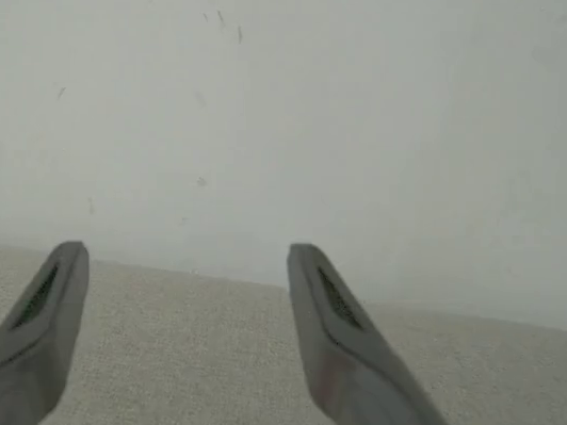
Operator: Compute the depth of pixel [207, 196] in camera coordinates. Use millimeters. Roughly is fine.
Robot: 556 mm
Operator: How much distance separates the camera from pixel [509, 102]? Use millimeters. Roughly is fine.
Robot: 502 mm
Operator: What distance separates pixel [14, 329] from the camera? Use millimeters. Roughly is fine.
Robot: 81 mm
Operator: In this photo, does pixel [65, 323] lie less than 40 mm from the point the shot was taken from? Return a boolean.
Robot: False
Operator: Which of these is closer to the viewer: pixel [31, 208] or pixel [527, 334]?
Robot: Pixel [527, 334]
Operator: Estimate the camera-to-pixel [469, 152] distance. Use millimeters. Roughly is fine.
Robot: 524 mm
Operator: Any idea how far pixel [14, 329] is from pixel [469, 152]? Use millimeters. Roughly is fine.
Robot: 497 mm
